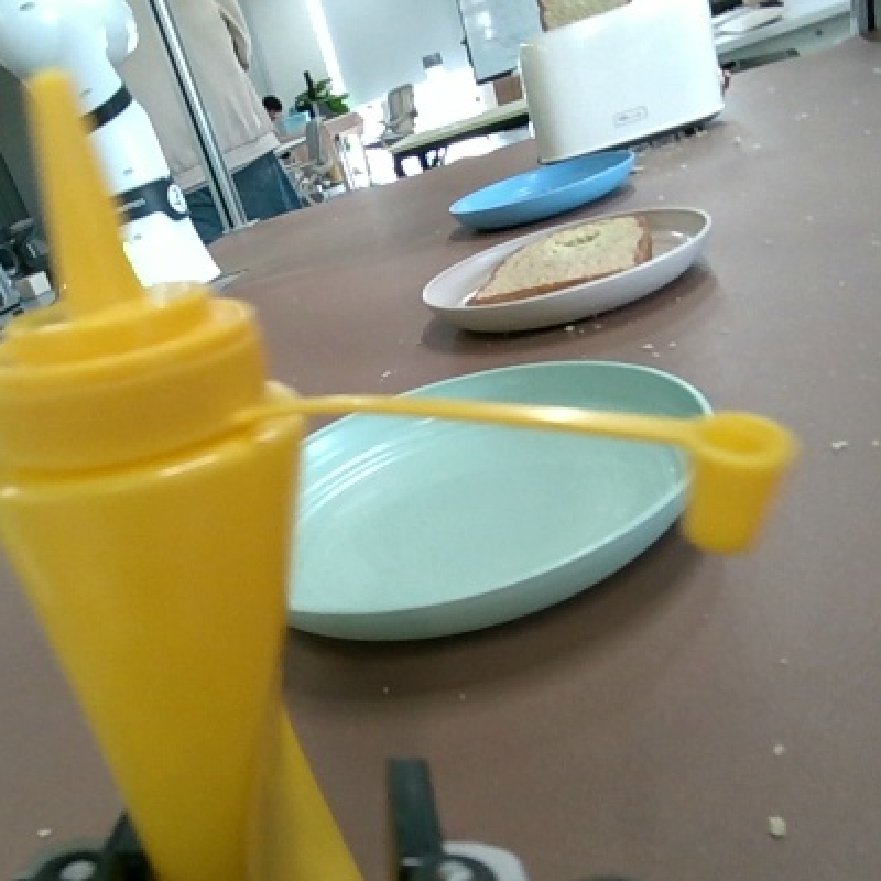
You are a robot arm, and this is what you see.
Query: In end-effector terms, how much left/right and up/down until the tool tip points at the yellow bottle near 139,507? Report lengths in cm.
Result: Move 1.0 centimetres to the left and 6.8 centimetres up.
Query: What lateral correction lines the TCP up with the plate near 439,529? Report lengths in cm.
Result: It comes to 4.8 centimetres to the right.
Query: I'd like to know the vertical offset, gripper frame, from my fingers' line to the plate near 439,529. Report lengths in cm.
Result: A correction of 2.6 centimetres up.
